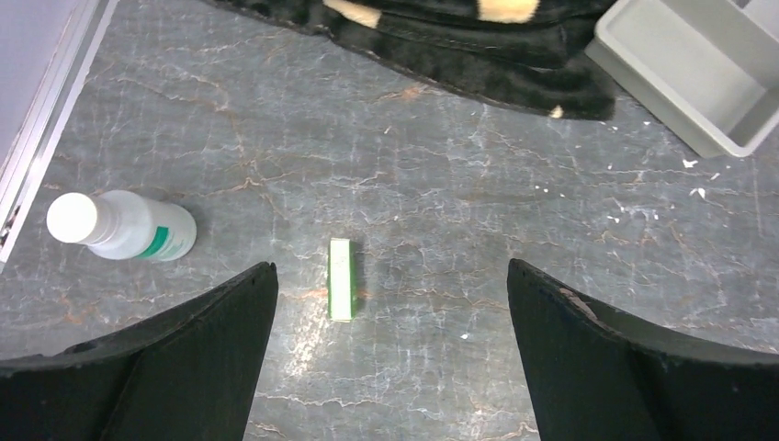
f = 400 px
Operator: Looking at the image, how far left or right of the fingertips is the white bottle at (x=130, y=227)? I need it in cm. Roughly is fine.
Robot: left 16 cm
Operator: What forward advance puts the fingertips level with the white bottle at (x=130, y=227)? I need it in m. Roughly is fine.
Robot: about 0.08 m
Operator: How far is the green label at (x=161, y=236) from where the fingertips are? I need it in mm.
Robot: about 204 mm
